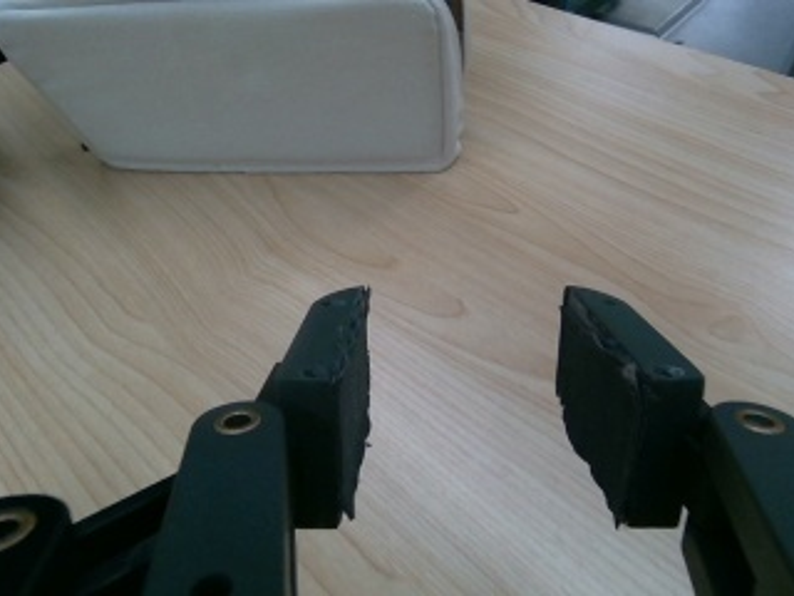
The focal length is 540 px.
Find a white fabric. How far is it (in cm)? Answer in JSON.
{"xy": [244, 85], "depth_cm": 25.5}
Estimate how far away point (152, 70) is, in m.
0.254
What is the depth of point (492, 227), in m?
0.256
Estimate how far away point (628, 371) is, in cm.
7.7
